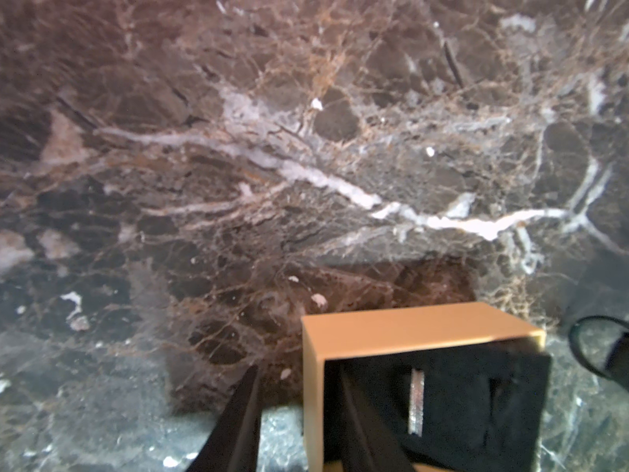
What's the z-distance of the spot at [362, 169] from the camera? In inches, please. 3.8 in
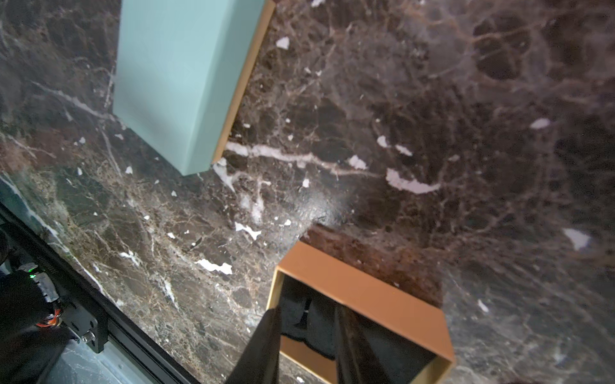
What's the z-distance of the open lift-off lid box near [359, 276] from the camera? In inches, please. 4.2 in
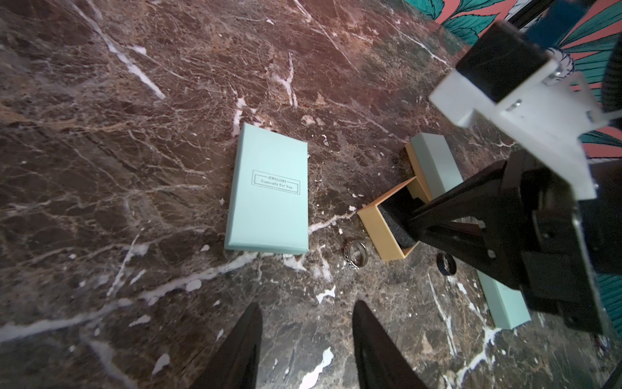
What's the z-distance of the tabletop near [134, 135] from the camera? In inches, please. 5.7 in
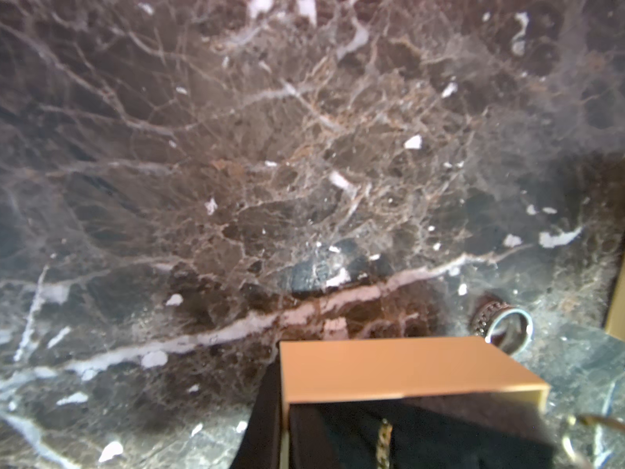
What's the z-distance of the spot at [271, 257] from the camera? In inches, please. 3.5 in
